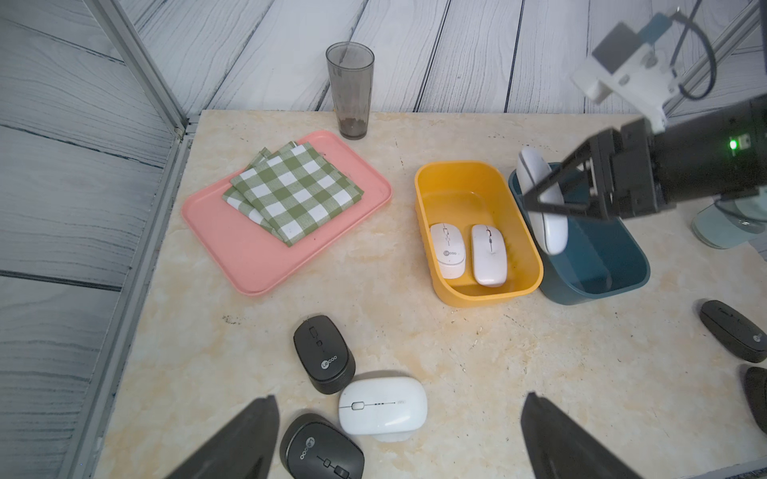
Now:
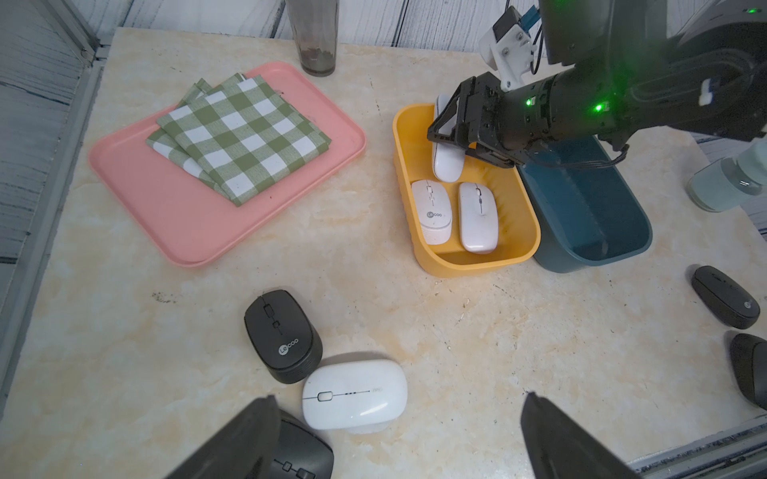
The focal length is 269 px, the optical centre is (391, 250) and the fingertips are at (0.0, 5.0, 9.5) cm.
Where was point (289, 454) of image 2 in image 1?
[328, 452]
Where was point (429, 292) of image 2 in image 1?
[446, 320]
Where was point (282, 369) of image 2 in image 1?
[323, 380]
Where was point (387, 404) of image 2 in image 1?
[409, 417]
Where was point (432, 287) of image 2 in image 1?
[448, 316]
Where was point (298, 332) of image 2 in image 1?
[337, 350]
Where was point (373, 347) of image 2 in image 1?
[398, 367]
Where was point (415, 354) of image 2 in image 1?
[434, 374]
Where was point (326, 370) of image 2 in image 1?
[358, 384]
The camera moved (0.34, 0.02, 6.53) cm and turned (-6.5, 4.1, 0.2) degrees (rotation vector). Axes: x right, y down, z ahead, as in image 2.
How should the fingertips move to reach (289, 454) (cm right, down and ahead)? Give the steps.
Same point in image 1: (328, 452)
Lens distortion: small
Corrected for the turn = (328, 452) rotated by (6.5, -4.1, -0.2) degrees = (313, 411)
Parallax in y = 411 - 454 = -43 px
Pixels from centre = 411 - 250 = 161 px
Depth = (focal length × move down - pixels from centre × move ahead) / parallax = (269 × 0.02 - 161 × 6.53) / (-43) = (5.38 - 1051.33) / (-43) = -1045.95 / (-43) = 24.3 cm
Right of the camera ≈ -9.2 cm
Down from the camera ≈ 17.3 cm
Offset = (right, down, depth) - fingertips = (-9.2, 17.3, 24.3) - (0.0, 5.0, 9.5) = (-9.2, 12.3, 14.8) cm
If I closed now, would that point be between the fingertips? no
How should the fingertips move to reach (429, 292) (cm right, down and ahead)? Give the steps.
Same point in image 1: (446, 320)
Lens distortion: small
Corrected for the turn = (446, 320) rotated by (6.5, -4.1, -0.2) degrees = (425, 287)
Parallax in y = 287 - 292 = -5 px, too small to triangulate
Estimated depth ≈ 34.5 cm
Right of the camera ≈ 4.9 cm
Down from the camera ≈ 5.0 cm
Offset = (right, down, depth) - fingertips = (4.9, 5.0, 34.5) - (0.0, 5.0, 9.5) = (4.9, 0.0, 25.0) cm
If I closed now, would that point be between the fingertips? no
